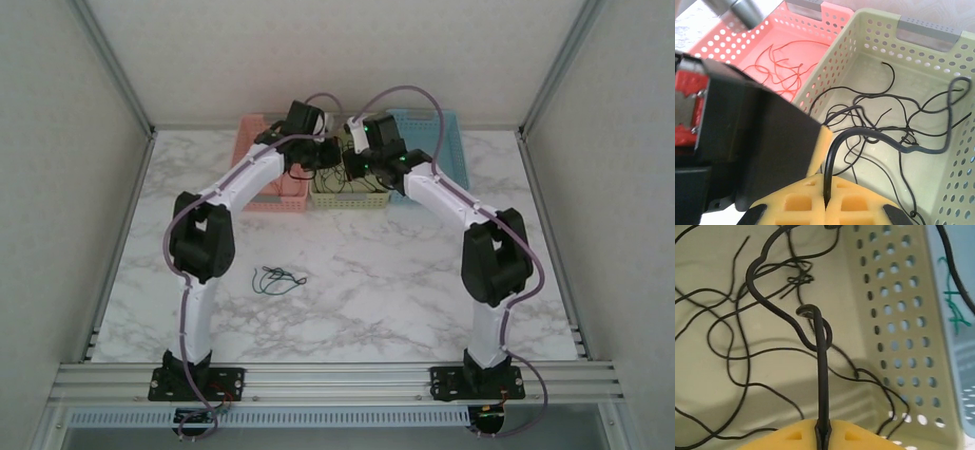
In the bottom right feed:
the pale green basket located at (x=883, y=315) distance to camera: 246 millimetres
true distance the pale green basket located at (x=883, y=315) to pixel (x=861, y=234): 70 millimetres
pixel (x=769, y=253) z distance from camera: 231 millimetres
